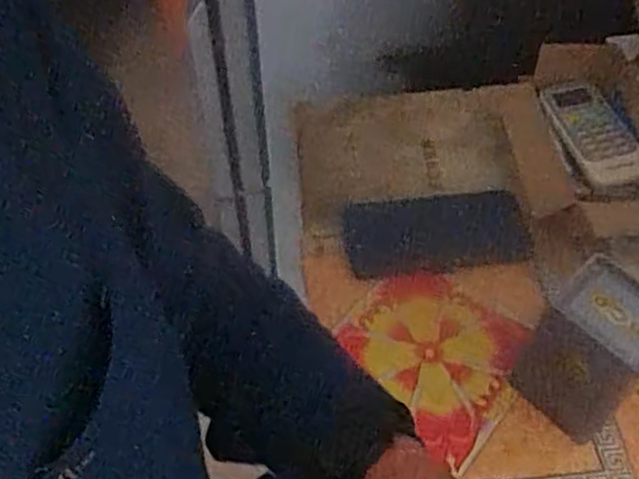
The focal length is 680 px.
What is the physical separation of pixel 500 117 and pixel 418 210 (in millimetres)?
140

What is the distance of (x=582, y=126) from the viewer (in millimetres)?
642

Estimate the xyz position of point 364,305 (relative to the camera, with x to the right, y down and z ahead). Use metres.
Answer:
(0.040, 0.057, 0.593)

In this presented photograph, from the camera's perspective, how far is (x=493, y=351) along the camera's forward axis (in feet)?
1.843

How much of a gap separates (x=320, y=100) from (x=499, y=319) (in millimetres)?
342

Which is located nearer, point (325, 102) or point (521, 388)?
point (521, 388)

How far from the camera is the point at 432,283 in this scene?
607mm

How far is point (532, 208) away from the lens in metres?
0.641

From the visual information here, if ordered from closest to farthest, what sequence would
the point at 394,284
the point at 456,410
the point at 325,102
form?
the point at 456,410
the point at 394,284
the point at 325,102

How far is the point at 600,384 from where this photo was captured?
20.94 inches

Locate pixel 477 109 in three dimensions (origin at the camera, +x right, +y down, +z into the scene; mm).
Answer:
(168, -137, 715)

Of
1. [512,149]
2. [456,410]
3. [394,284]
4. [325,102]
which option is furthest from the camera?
[325,102]

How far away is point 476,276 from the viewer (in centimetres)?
60.8

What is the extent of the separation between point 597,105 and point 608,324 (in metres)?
0.293

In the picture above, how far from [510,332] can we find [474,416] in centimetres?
8.2

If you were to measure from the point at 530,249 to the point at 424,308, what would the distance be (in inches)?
4.70

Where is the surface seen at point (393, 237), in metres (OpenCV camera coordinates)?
(0.071, -0.002, 0.645)

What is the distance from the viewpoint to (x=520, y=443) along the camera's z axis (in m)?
0.514

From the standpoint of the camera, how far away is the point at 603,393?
0.526 m

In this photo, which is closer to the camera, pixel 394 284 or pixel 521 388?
pixel 521 388

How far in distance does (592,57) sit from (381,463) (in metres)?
0.496

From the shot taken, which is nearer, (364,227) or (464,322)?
(464,322)

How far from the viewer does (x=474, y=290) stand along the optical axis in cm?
59.9
